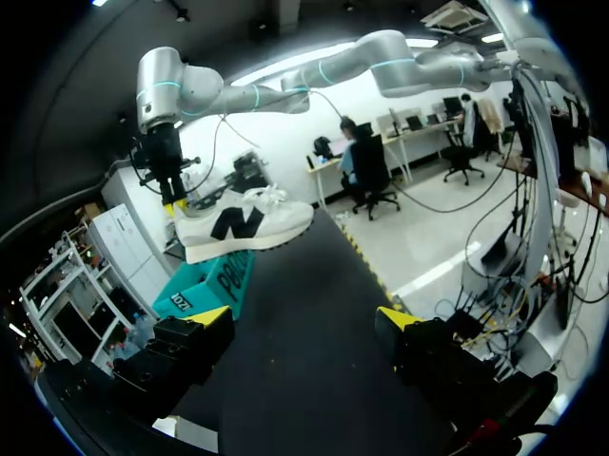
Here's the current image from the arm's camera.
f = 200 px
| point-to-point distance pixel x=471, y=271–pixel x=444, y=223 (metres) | 1.14 |
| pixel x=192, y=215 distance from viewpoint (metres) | 0.35 |
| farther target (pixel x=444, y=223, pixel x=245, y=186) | pixel x=245, y=186 |
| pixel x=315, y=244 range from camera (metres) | 0.75 |
